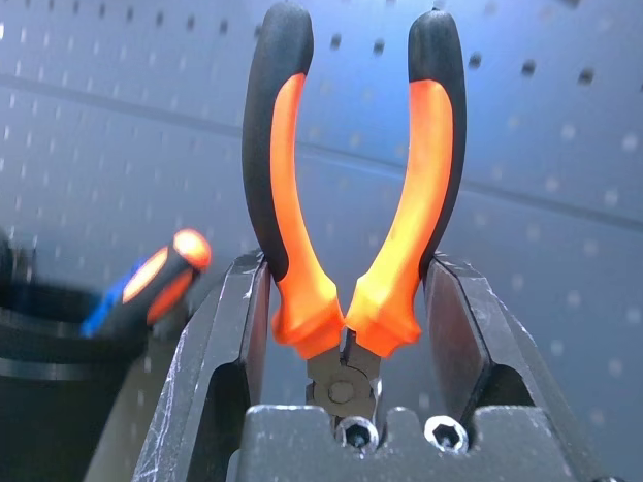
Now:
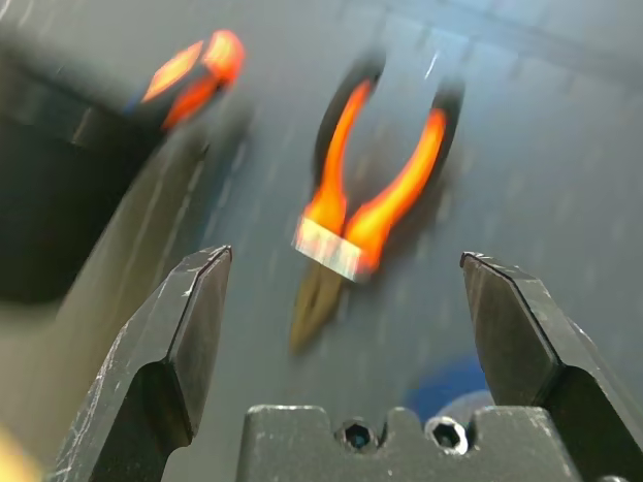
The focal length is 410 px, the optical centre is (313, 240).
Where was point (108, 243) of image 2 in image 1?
hidden
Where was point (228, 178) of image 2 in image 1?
hidden
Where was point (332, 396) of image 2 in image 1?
out of view
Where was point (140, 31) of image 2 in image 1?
[112, 188]
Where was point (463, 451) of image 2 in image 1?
on the gripper
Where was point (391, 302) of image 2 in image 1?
hidden
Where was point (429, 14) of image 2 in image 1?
[391, 155]
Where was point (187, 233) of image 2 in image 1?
hidden
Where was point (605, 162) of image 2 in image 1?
[590, 290]
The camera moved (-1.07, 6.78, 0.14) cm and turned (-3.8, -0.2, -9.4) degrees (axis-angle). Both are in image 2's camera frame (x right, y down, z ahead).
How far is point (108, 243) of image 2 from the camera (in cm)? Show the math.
Match in image 1: hidden, so can't triangulate
Depth by eye ≈ 29.6 cm
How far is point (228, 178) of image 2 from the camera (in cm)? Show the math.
Match in image 1: hidden, so can't triangulate
Depth by eye ≈ 25.9 cm
